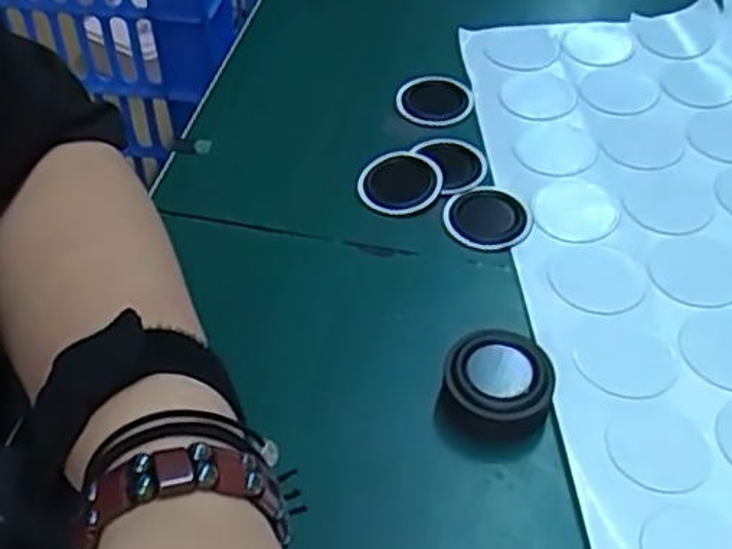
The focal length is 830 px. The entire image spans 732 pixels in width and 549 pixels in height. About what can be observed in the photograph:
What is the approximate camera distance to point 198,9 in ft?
1.740

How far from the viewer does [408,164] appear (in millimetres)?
397

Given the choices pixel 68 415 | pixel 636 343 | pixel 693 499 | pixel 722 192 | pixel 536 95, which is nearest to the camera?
pixel 68 415

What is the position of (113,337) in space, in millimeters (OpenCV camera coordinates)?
(-68, 17, 219)

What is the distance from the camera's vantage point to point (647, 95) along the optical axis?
1.375ft

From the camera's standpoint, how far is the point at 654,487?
28.7 centimetres

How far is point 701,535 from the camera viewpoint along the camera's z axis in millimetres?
276

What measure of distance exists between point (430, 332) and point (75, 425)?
16.4cm

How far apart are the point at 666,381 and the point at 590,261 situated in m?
0.064

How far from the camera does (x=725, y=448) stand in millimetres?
297

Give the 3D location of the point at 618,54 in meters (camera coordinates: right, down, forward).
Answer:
(0.130, -0.114, 0.440)

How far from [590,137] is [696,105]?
56mm

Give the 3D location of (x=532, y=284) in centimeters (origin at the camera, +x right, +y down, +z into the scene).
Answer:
(6.9, 0.4, 35.2)

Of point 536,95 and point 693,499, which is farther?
point 536,95

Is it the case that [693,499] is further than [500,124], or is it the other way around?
[500,124]

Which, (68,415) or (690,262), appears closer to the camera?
(68,415)

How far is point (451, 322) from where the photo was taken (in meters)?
0.344

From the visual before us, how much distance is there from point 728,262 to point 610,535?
137 mm

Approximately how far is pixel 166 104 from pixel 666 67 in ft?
1.095

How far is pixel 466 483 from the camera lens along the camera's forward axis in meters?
0.296

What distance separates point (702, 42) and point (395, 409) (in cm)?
26.1

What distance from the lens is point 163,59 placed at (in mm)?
560

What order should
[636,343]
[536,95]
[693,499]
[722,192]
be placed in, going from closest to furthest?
[693,499], [636,343], [722,192], [536,95]
